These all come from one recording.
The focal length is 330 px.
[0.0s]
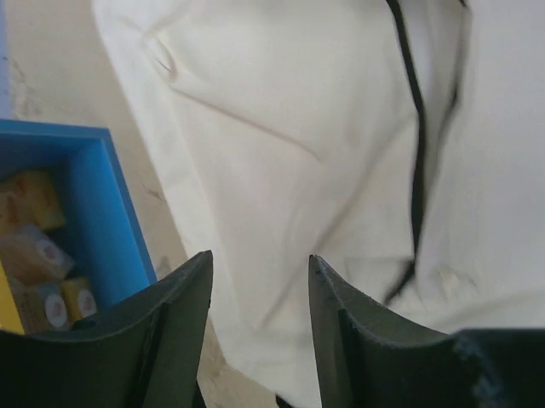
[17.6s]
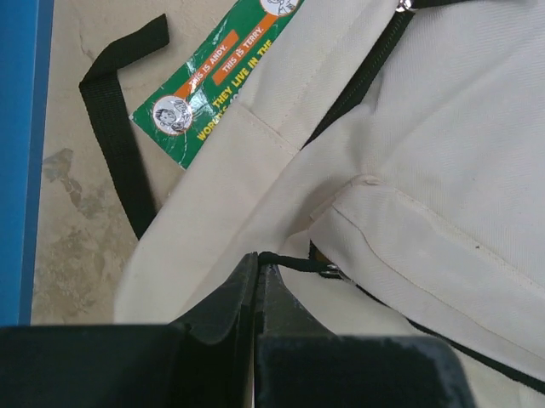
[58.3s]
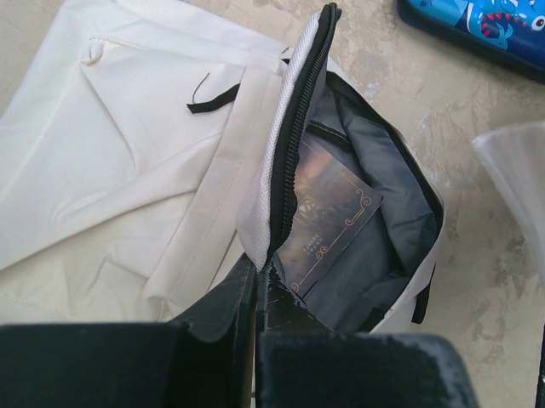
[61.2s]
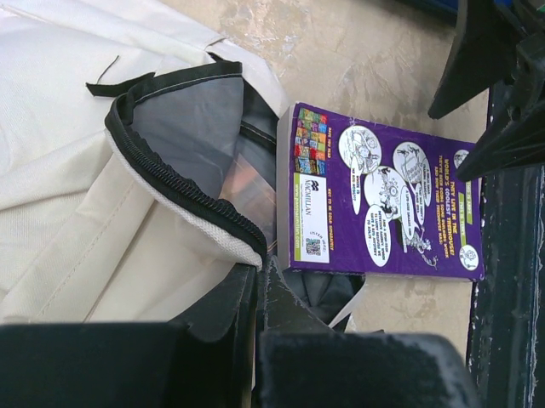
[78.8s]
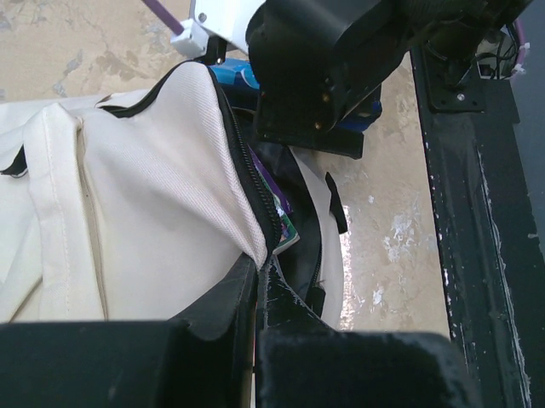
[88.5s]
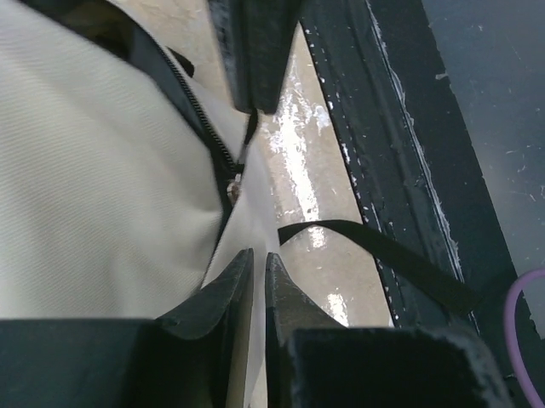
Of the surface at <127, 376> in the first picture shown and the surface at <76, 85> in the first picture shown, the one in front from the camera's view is the surface at <127, 376> in the first picture shown.
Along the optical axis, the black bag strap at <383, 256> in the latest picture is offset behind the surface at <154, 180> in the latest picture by 117 mm.
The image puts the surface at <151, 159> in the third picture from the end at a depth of 137 mm.
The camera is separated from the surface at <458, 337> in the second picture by 183 mm.
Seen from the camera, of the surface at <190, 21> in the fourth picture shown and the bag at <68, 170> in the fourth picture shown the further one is the surface at <190, 21> in the fourth picture shown.
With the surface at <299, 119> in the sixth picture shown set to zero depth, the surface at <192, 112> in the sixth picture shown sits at -121 mm.
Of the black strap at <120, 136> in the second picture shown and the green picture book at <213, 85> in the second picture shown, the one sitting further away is the black strap.
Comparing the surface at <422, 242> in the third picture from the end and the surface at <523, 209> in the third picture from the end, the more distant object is the surface at <523, 209> in the third picture from the end.
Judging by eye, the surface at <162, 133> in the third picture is 278 mm from the camera.
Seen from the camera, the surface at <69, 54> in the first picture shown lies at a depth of 356 mm.
